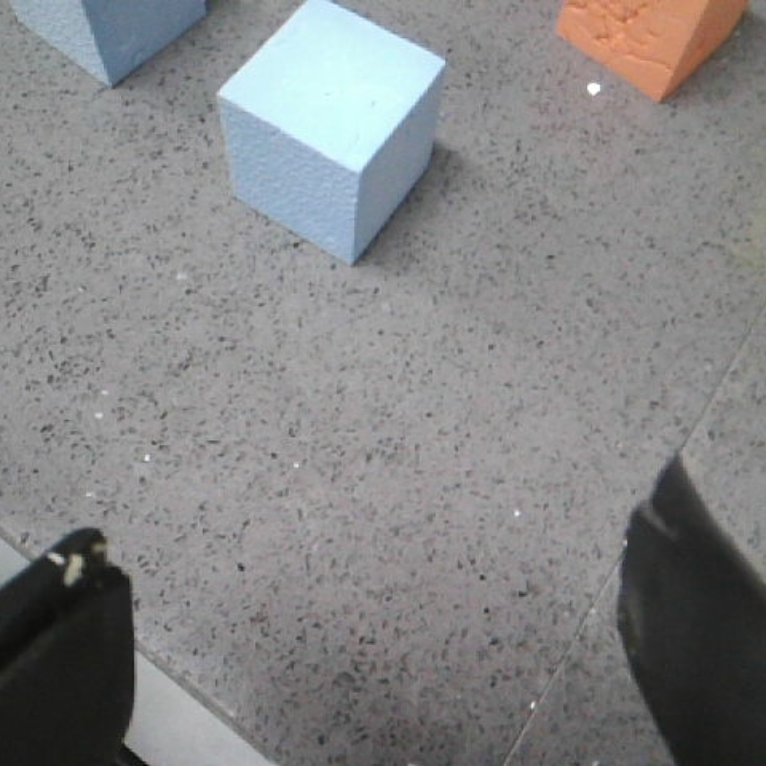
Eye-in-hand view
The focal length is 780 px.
**Gripper vs the orange foam cube in the camera picture: move up or move down to point straight at it?
(1) down
(2) up**
2

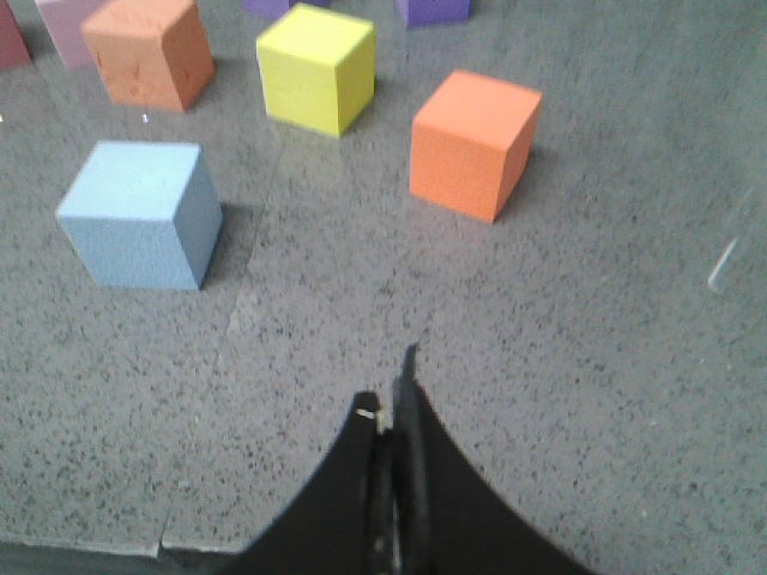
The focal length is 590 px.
**Gripper vs the lime-green foam cube at x=318, y=50 in the camera picture: move up or move down to point straight at it?
(1) down
(2) up**
2

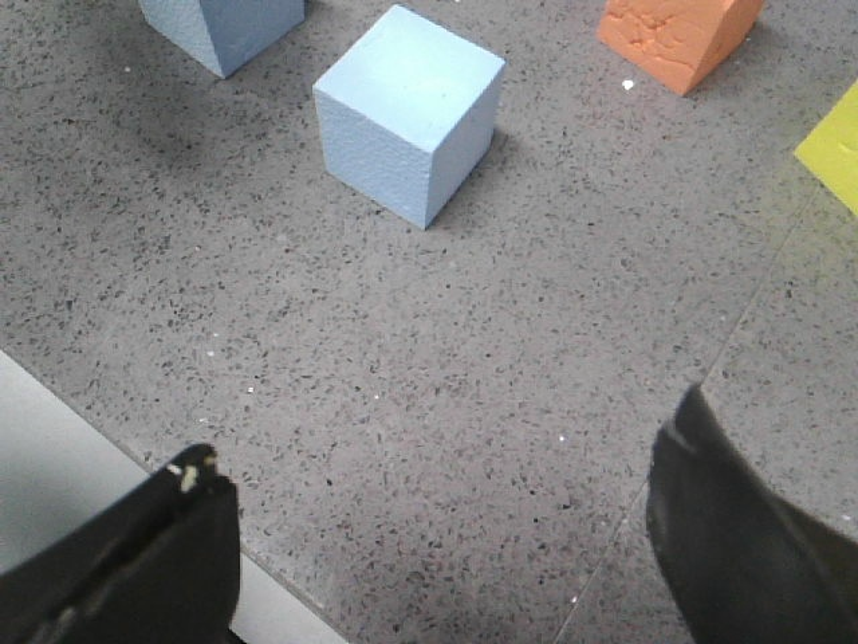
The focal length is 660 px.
**Gripper vs the orange foam cube in the camera picture: move up or move down to point straight at it?
(1) up
(2) down**
1

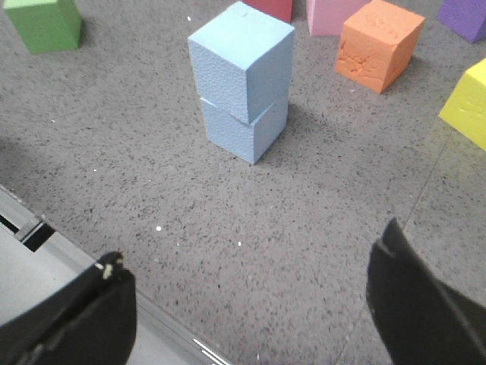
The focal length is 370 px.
**Gripper vs the lime-green foam cube at x=48, y=24 in the camera picture: move up or move down to point straight at it?
(1) down
(2) up**
2

